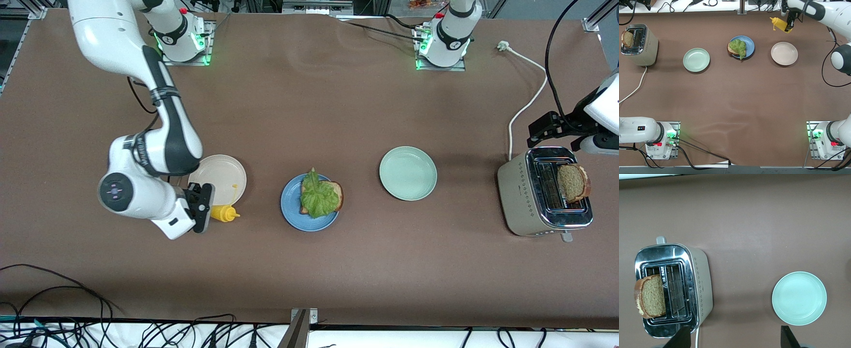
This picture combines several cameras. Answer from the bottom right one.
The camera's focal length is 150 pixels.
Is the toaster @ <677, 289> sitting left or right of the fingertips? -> The answer is left.
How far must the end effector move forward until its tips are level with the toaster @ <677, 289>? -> Approx. 27.0 cm.
